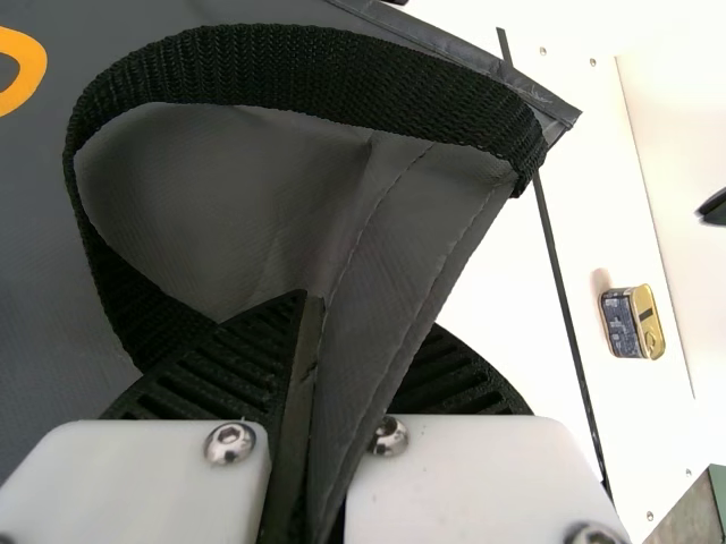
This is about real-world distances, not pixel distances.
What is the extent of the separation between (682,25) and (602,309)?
0.467 m

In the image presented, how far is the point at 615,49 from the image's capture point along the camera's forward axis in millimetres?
722

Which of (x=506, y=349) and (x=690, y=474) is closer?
(x=506, y=349)

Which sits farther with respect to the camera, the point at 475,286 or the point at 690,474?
the point at 690,474

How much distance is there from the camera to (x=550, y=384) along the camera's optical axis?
20.41 inches

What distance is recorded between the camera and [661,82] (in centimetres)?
69.9

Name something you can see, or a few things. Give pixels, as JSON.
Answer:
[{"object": "bag", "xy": [391, 249]}]

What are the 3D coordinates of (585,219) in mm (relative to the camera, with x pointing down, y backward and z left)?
(-64, -615, -311)

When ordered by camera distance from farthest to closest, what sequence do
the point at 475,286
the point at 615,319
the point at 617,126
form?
1. the point at 617,126
2. the point at 615,319
3. the point at 475,286

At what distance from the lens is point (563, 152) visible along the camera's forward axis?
23.92 inches

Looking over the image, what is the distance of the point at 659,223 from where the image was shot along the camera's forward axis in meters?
0.724

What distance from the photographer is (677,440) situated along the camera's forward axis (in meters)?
0.665

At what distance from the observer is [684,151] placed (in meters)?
0.683

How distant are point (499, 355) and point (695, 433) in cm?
47.4

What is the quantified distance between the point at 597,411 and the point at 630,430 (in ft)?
0.267

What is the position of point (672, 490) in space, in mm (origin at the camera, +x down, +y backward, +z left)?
(327, -635, -448)

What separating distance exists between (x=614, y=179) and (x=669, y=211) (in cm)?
12.5

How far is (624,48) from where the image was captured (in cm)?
72.4
